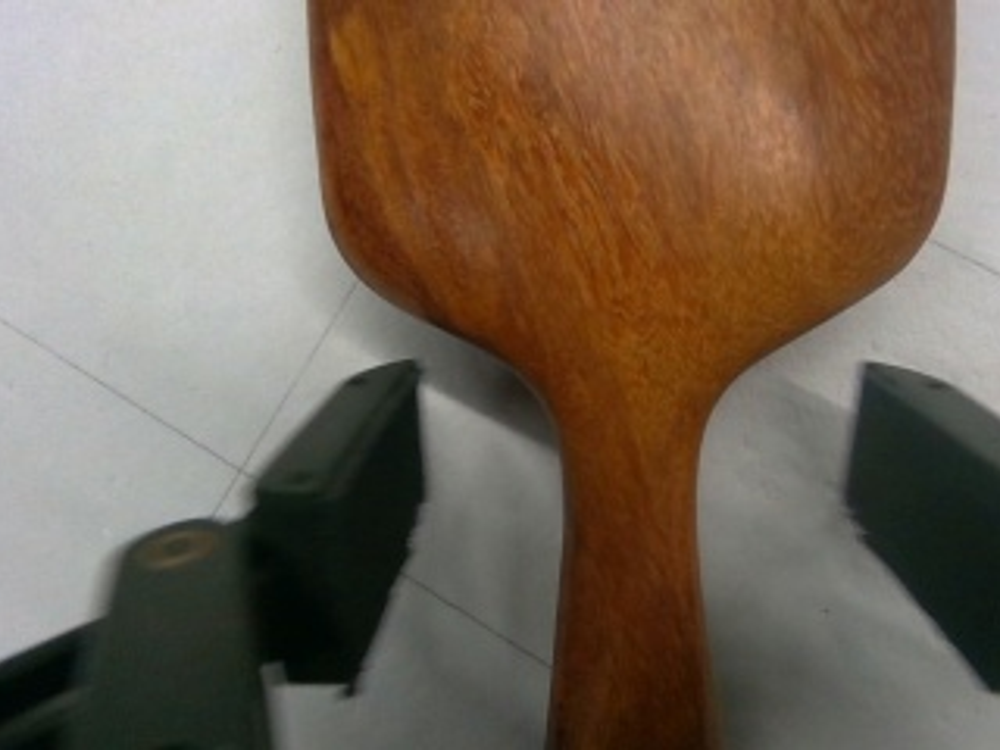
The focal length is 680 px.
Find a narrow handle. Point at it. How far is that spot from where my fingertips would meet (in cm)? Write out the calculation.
Where the fingertips would meet: at (627, 414), depth ~ 11.2 cm
Narrow handle: at (632, 682), depth ~ 7.5 cm
Ahead = object depth - fingertip depth = 7.5 - 11.2 = -3.7 cm
Right of the fingertips ~ -0.2 cm
Down from the fingertips ~ 2.8 cm
Distance = sqrt(ahead**2 + right**2 + down**2) = sqrt((-3.7)**2 + (-0.2)**2 + 2.8**2) = 4.6 cm
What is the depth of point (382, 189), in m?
0.073
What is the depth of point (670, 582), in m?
0.077
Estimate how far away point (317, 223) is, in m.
0.123
